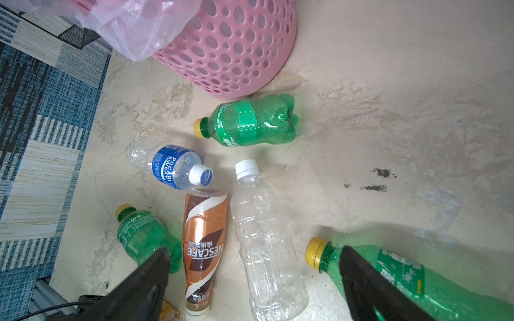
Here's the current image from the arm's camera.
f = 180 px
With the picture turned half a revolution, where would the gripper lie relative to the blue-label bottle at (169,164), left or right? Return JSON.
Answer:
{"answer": "left"}
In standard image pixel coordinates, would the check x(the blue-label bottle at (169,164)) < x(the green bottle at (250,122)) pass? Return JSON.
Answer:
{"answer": "yes"}
